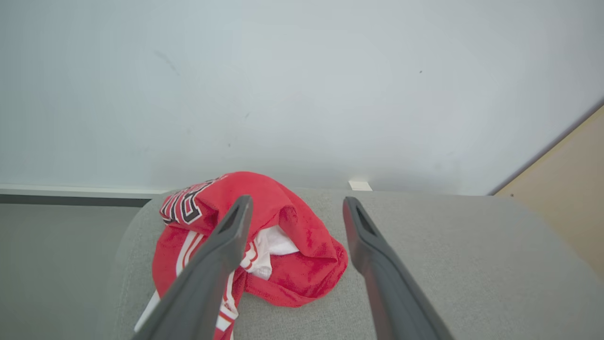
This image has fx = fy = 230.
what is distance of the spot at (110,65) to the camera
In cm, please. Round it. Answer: approx. 36 cm
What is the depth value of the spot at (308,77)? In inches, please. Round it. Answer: approx. 17 in
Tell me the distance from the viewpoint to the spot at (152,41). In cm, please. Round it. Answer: approx. 34 cm
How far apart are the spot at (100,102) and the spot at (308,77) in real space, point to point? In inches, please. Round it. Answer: approx. 15 in
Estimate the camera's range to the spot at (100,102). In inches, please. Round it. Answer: approx. 15 in
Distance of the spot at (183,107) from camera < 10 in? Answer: no
